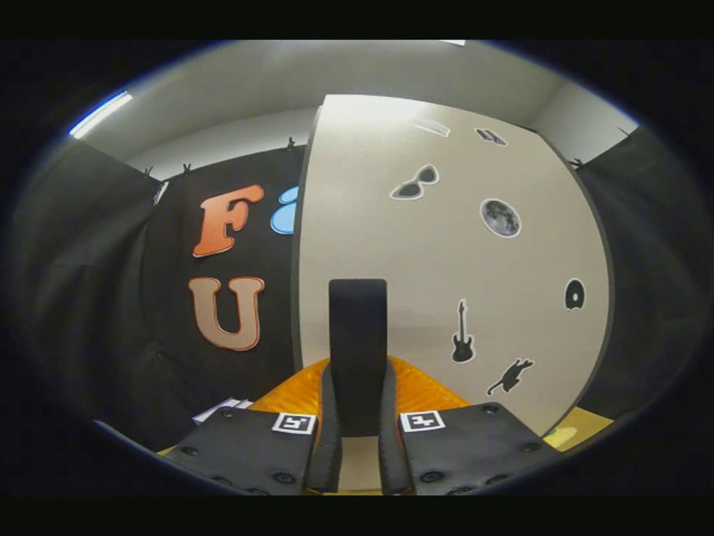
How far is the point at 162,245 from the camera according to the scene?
2.627 feet

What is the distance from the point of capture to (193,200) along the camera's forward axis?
0.837 metres

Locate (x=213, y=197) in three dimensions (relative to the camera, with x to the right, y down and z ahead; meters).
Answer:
(-0.572, -0.329, 0.819)

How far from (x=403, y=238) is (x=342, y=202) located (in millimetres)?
65

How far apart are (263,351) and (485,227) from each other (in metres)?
0.702

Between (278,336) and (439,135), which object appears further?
(278,336)

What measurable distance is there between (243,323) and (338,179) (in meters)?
0.651

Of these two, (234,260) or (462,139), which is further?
(234,260)

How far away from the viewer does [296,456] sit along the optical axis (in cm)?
5.0

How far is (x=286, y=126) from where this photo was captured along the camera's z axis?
1.664m

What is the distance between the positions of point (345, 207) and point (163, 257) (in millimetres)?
989

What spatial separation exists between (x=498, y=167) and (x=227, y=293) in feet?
2.607

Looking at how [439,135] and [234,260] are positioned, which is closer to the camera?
[439,135]

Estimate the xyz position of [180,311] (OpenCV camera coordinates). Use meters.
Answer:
(-0.663, 0.178, 0.725)

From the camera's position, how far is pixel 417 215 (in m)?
0.210

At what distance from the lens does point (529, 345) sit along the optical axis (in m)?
0.183

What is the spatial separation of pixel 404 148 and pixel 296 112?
2.165 metres

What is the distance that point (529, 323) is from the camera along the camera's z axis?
188 mm

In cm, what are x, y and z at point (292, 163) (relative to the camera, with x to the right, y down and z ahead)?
(-24.3, -45.7, 82.6)

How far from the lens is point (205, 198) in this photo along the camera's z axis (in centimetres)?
82.7

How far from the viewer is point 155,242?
0.811 meters
